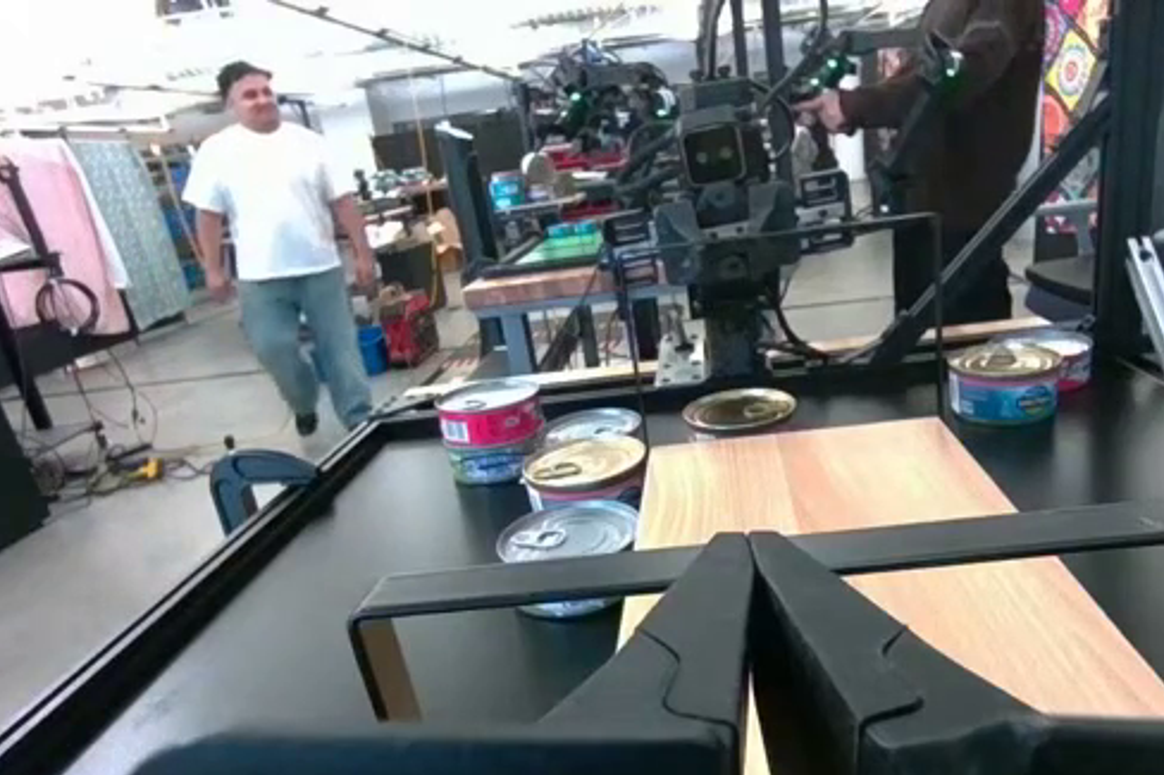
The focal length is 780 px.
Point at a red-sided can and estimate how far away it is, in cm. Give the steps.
Location: (490, 413)
Edges: (439, 421), (540, 407)
Size in pixels = √((540 - 439)² + (421 - 407)²) = 102 px
True size ≈ 8.3 cm
Depth = focal length × true size / size in pixels = 780 × 8.3 / 102 = 63.5 cm
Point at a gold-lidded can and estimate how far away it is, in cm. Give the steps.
Location: (733, 413)
Edges: (686, 420), (794, 402)
Size in pixels = √((794 - 686)² + (420 - 402)²) = 109 px
True size ≈ 8.9 cm
Depth = focal length × true size / size in pixels = 780 × 8.9 / 109 = 63.7 cm
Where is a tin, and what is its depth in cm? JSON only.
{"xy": [1002, 373], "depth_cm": 61.4}
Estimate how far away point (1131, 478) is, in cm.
50.6
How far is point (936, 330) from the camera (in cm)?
74.3
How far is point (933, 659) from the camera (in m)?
0.07
